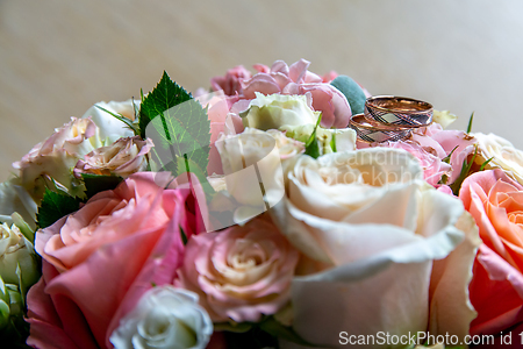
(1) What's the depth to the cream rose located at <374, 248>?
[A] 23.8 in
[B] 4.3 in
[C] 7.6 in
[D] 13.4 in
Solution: B
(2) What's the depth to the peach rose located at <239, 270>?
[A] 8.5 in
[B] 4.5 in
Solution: B
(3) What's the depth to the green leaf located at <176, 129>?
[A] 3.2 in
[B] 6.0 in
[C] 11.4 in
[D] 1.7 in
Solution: B
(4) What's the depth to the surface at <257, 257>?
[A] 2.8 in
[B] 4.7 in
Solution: B
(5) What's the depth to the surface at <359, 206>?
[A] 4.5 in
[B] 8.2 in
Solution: A
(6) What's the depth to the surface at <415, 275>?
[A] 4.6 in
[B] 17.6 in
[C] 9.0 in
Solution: A
